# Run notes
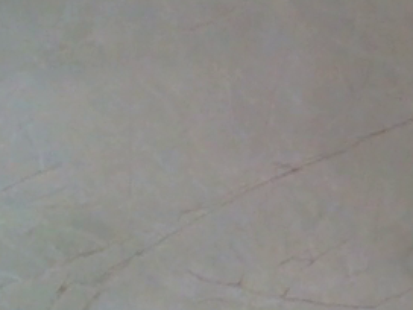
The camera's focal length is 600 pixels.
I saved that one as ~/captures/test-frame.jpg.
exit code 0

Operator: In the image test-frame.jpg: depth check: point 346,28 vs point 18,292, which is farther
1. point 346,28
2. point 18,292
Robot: 1
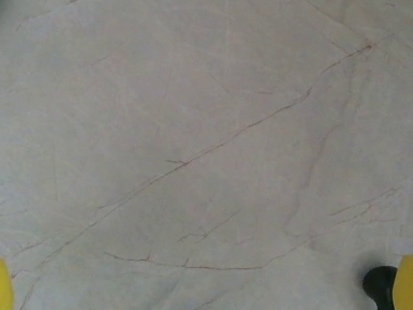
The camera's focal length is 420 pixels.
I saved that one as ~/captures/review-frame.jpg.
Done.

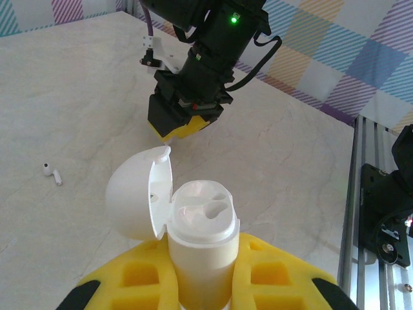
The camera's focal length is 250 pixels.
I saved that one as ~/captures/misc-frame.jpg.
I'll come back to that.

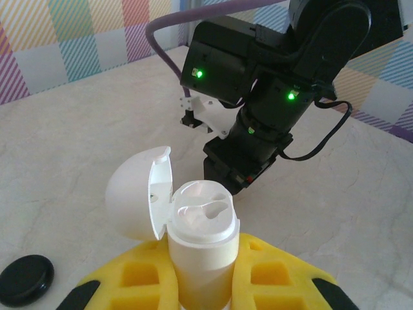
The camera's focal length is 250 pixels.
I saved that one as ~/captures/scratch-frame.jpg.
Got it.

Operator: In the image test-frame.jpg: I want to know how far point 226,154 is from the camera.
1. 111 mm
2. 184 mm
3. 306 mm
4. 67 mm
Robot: 2
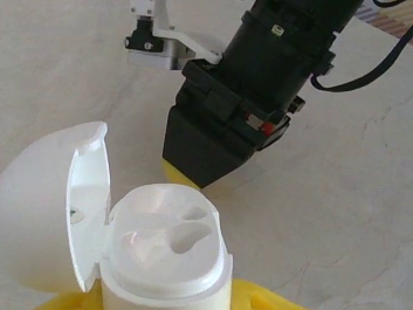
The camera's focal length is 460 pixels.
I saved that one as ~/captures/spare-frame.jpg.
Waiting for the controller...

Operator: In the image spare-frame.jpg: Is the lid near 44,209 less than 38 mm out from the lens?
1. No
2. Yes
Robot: 1
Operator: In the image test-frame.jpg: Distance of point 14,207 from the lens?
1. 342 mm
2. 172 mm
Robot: 2
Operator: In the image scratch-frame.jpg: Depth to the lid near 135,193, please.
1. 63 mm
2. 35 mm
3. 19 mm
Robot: 1
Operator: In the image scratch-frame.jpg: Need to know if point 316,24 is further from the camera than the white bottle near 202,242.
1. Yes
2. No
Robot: 1
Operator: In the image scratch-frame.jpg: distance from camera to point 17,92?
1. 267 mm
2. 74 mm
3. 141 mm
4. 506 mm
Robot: 4
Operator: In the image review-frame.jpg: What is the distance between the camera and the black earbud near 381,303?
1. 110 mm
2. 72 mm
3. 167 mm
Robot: 3
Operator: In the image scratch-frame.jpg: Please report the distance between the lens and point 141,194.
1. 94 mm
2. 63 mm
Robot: 2
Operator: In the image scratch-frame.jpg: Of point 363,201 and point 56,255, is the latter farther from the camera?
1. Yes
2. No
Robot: 2
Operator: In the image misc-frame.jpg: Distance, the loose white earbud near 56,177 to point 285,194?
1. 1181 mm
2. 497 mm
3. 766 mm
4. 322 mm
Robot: 4
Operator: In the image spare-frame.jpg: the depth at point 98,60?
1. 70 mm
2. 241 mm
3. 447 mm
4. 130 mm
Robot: 3
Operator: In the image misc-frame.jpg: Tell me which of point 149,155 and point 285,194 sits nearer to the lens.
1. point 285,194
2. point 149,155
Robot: 2
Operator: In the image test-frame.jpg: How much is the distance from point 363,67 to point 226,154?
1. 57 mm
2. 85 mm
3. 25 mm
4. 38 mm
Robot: 1
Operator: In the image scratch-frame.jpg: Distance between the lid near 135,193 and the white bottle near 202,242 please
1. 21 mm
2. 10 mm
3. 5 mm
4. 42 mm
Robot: 1
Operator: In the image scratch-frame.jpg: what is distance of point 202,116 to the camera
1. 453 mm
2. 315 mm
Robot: 2
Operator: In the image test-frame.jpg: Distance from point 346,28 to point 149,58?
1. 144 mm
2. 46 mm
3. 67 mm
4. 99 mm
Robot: 3
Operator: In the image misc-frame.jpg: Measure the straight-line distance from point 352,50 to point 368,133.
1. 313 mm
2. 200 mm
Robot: 2
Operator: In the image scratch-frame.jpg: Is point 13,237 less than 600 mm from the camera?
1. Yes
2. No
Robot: 1
